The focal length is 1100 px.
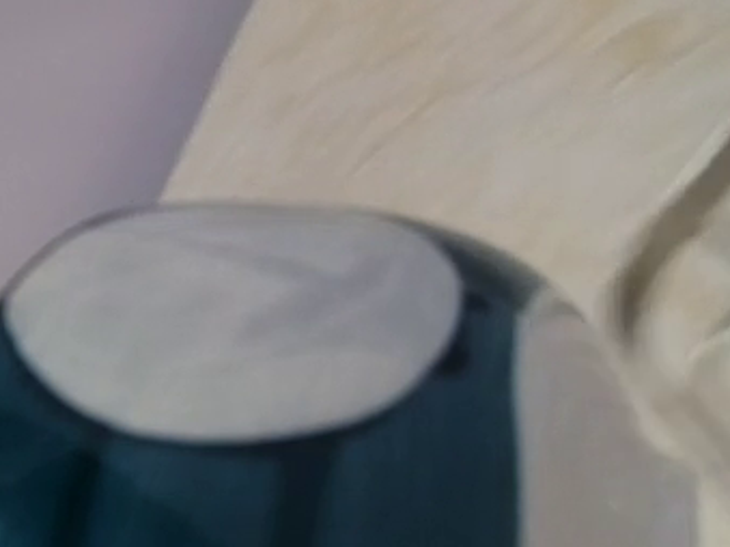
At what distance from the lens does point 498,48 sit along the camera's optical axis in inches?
19.05

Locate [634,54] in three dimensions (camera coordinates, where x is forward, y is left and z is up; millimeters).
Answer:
(419, -105, 84)

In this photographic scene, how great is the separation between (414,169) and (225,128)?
0.622 feet

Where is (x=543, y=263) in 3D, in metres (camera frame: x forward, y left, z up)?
(0.413, -0.067, 0.004)

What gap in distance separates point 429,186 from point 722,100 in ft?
0.474

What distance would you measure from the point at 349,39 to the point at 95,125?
0.204 metres

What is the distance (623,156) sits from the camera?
40.3 cm

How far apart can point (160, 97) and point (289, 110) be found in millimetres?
155

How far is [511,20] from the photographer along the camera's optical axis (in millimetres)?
484

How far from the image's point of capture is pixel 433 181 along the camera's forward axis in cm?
48.2

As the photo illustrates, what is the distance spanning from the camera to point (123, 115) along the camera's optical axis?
70.5cm

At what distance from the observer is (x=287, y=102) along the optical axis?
23.82 inches

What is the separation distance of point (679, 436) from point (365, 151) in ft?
0.791

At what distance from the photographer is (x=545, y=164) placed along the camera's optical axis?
1.420 feet

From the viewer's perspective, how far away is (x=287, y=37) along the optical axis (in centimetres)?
63.6

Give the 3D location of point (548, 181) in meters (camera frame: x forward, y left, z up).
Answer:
(0.428, -0.072, 0.035)

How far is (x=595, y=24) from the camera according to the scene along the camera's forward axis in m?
0.442
